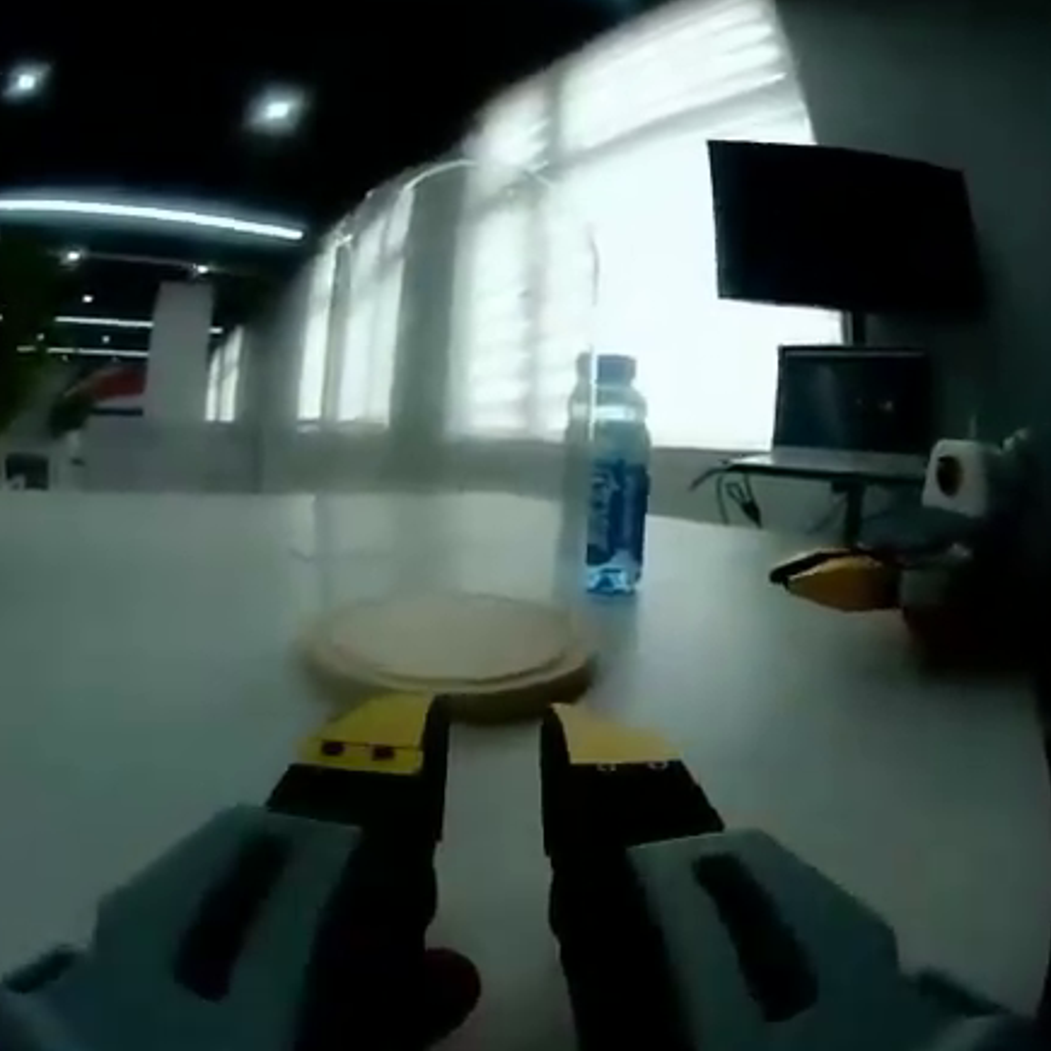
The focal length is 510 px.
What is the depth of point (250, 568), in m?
0.496
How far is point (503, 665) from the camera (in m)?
0.255
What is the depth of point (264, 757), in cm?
17.5
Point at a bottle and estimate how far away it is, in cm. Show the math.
Position in the image: (619, 438)
Edge pixels: (615, 593), (622, 357)
Size in pixels = √((622 − 615)² + (593 − 357)²) = 236 px
Actual size ≈ 21.6 cm
Depth = focal length × actual size / size in pixels = 510 × 21.6 / 236 = 46.7 cm
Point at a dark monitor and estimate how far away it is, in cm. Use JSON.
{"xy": [846, 397], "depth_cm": 93.3}
